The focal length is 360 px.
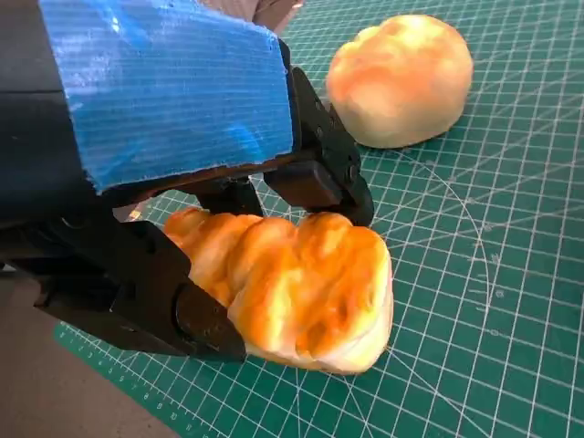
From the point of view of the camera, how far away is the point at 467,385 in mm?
126

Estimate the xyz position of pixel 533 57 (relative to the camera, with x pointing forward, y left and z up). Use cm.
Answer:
(20.3, -13.9, 9.4)

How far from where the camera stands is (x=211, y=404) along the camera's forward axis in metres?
0.153

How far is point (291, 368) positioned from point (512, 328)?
0.285ft

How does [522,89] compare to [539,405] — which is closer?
[539,405]

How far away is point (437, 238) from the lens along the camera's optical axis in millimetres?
161

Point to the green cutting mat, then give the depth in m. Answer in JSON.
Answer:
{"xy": [474, 302], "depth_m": 0.141}

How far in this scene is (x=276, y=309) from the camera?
0.364 ft

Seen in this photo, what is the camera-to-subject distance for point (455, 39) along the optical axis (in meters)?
0.174

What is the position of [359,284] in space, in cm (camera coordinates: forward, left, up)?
(11.1, -2.1, -1.9)

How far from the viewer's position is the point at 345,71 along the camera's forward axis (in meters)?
0.188

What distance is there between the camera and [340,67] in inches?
7.57

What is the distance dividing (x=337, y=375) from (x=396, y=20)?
0.572 feet

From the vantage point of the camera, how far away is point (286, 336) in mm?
111

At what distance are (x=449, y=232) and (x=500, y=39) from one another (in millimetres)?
145

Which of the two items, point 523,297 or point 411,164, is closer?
point 523,297

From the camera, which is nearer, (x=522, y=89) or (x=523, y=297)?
(x=523, y=297)

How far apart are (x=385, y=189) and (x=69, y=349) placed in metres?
0.193
